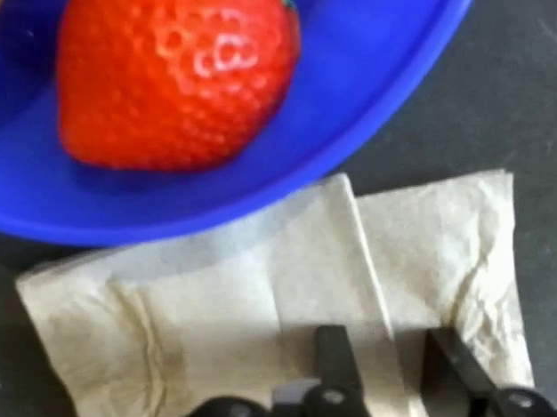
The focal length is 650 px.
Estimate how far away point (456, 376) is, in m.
0.146
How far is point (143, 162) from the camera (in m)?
0.118
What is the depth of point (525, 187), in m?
0.155
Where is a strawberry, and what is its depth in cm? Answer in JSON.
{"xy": [179, 53], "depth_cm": 10.5}
